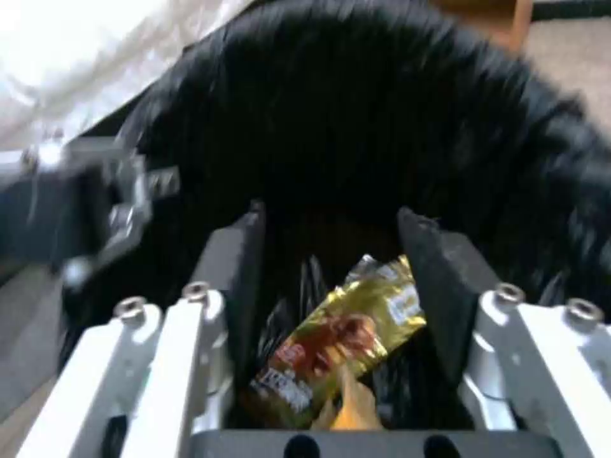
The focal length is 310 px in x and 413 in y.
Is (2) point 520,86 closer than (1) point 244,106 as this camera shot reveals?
Yes

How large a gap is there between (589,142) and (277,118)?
183mm

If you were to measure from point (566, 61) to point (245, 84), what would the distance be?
3.400 ft

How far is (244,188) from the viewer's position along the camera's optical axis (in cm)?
24.7

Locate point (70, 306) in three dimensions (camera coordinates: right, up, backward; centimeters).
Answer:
(-11.9, -2.9, -15.4)

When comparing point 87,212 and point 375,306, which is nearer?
point 87,212

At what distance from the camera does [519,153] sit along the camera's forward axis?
0.591 ft

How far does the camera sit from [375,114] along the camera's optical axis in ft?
0.783

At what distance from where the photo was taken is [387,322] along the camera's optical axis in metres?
0.287

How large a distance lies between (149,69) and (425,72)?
0.456m

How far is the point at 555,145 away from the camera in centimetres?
16.1

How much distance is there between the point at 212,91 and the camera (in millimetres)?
198

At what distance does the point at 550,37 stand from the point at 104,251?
4.153 feet

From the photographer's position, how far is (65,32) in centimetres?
39.1

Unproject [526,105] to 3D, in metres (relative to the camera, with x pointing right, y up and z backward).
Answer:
(0.121, 0.051, -0.168)

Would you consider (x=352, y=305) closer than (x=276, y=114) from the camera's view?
No

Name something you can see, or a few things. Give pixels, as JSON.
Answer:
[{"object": "snack wrapper", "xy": [337, 338]}]

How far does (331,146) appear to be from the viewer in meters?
0.263
